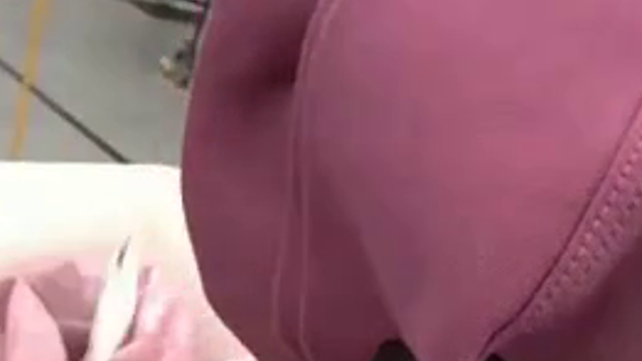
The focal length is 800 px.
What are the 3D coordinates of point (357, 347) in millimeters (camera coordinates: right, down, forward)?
(6, 25, 115)

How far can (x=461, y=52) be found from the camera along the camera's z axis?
0.360 ft

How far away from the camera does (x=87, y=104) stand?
419.9 centimetres

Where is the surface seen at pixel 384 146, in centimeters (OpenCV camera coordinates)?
(0.9, -0.5, 11.1)

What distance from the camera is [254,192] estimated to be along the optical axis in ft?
0.431

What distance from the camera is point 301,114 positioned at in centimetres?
12.1

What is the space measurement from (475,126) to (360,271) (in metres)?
0.026

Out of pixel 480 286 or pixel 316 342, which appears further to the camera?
pixel 316 342

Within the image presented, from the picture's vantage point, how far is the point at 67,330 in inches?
28.49

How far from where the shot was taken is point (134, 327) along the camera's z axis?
694 mm

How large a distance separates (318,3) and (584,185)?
49mm

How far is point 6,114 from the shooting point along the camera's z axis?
12.182ft

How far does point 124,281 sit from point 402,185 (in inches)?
27.13

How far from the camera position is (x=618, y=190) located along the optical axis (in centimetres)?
10.2

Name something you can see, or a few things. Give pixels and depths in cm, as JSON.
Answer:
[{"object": "maroon cloth", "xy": [419, 347], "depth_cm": 10.0}]

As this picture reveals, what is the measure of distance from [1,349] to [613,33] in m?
0.683
